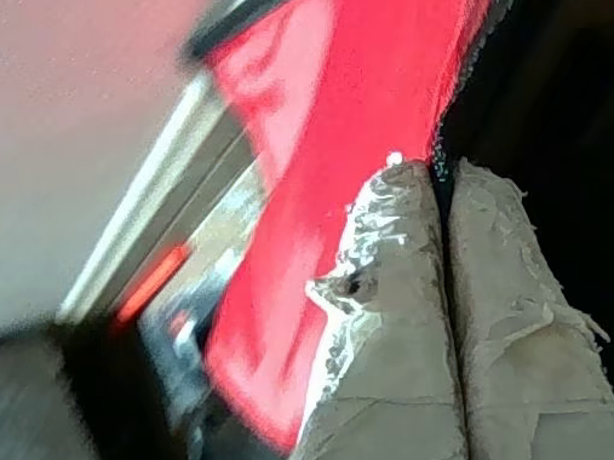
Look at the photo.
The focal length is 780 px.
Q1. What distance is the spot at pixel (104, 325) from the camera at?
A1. 0.803 meters

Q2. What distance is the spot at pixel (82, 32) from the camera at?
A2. 0.354 meters

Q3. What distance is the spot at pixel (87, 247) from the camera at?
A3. 0.642 meters

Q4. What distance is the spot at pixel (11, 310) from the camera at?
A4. 0.700 meters

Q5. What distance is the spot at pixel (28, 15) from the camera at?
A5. 0.325 meters

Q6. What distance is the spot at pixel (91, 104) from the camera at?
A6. 0.421 meters

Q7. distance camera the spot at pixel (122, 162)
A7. 0.513 meters

